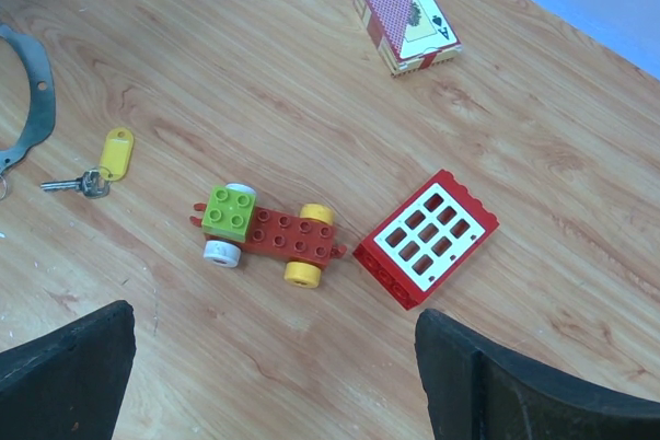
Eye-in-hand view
Is the yellow-tagged key seen at (x=114, y=154) inside a full-height crop that spans from the image's left edge to the gripper? Yes
From the camera's spot, on which side of the white grid seen at (x=426, y=236) should I tell someone to look for the green-yellow-red toy car seen at (x=266, y=228), left or right? Left
To slip past the yellow-tagged key seen at (x=114, y=154) without contact, should the gripper travel along the right or left part of the frame? Right
